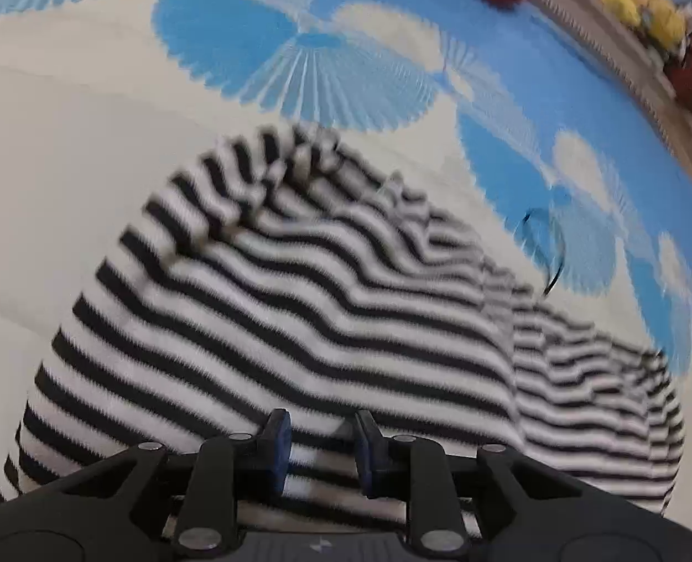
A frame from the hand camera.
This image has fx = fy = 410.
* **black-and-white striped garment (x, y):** <313, 316>
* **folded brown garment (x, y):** Not visible.
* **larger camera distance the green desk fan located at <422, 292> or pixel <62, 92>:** Green desk fan not found.
